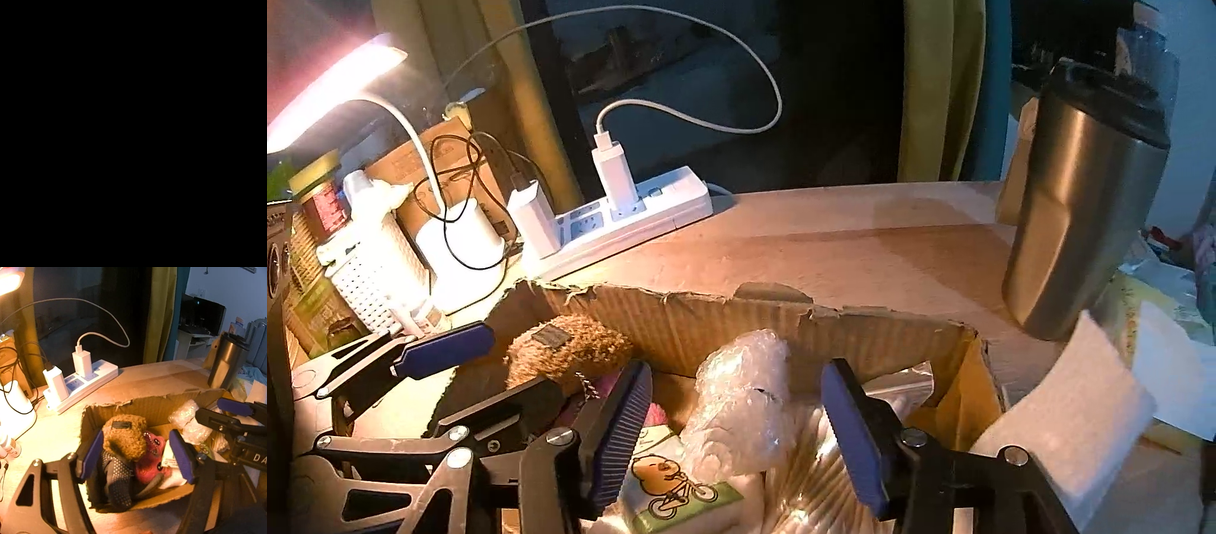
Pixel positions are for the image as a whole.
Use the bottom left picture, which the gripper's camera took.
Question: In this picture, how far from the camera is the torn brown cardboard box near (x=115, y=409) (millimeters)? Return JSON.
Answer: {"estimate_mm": 170}

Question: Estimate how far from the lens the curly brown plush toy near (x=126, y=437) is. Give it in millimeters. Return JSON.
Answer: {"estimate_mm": 133}

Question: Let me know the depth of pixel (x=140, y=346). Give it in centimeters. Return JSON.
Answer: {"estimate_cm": 83.4}

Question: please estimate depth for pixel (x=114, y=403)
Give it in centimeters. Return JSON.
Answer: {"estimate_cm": 16.6}

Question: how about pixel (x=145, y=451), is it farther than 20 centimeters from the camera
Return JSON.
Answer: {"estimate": false}

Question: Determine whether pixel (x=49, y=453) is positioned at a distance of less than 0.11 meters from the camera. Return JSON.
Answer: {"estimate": false}

